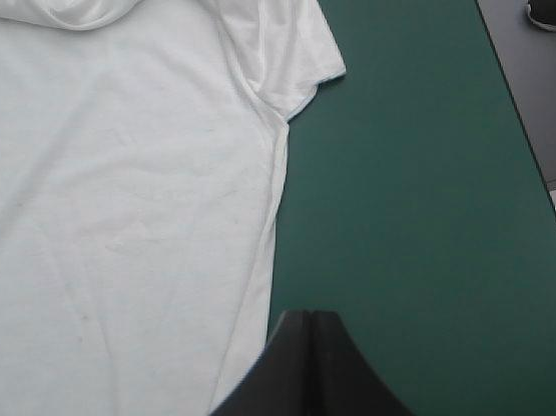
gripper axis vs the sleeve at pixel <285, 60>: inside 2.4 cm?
No
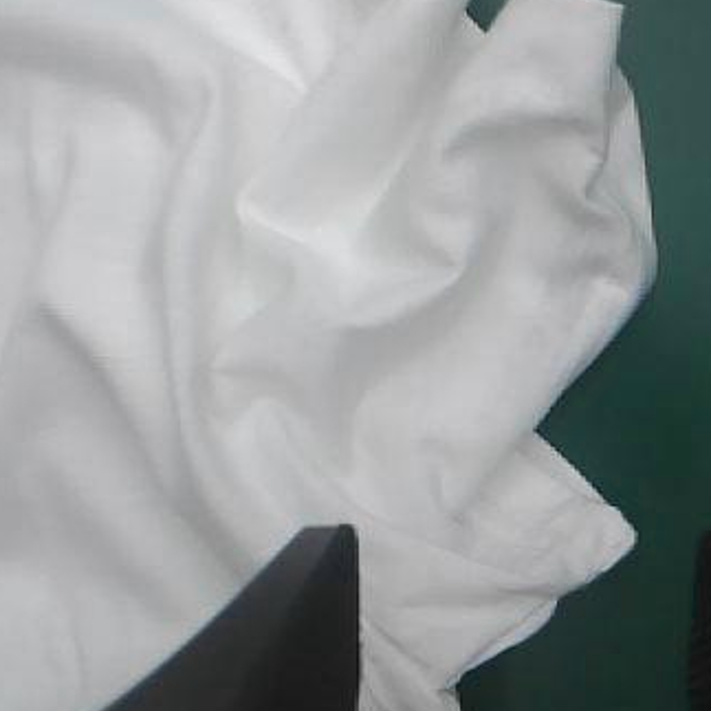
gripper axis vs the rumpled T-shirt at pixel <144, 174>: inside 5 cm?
No
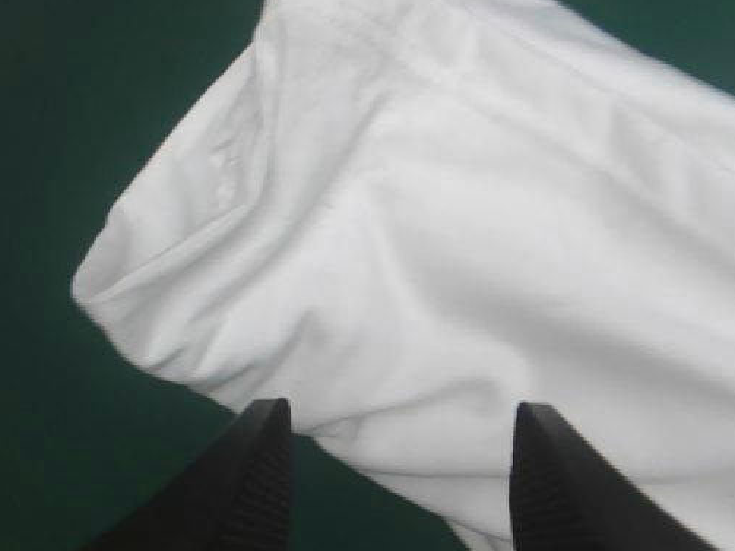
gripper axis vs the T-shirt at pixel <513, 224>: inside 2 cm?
No
